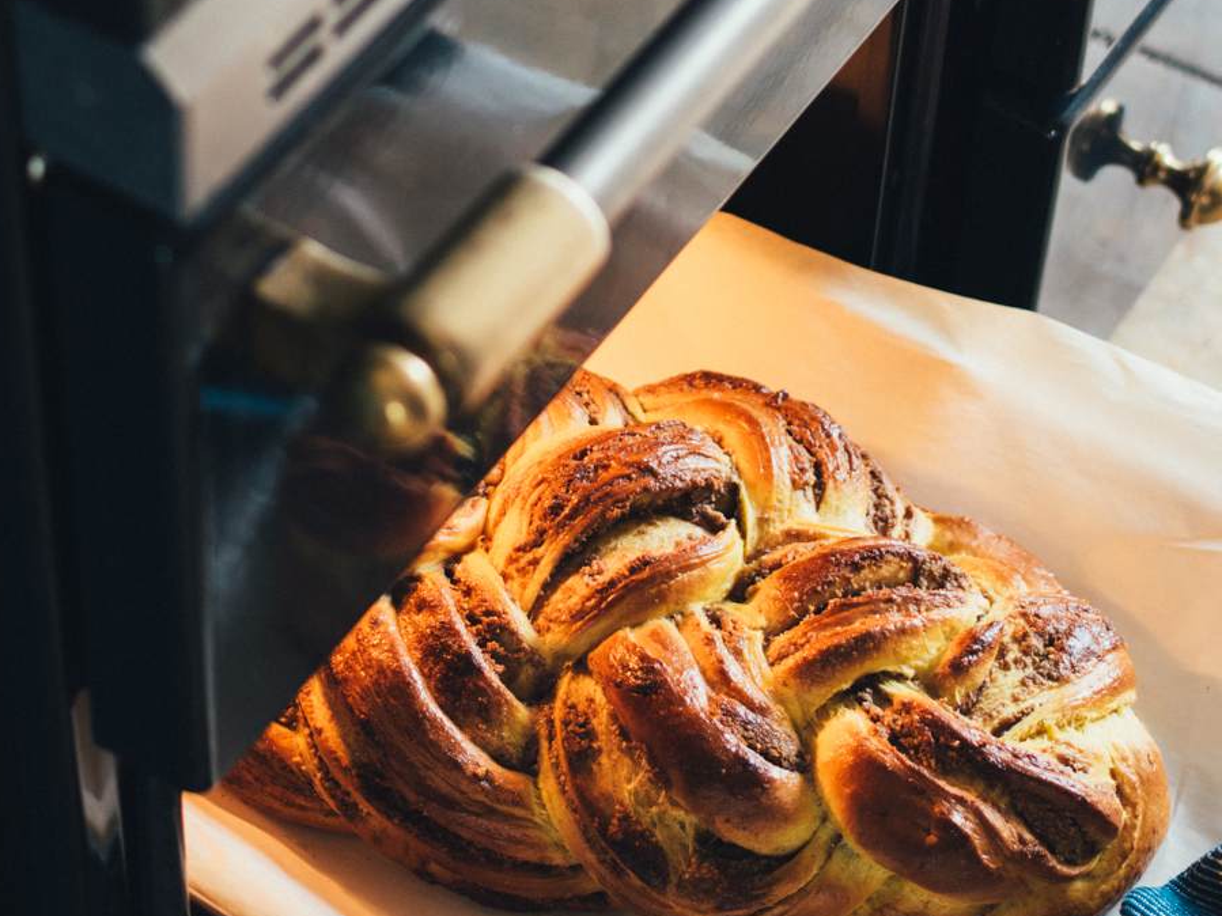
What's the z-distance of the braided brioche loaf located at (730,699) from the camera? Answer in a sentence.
Measured from the camera, the braided brioche loaf located at (730,699) is 0.85 m away.
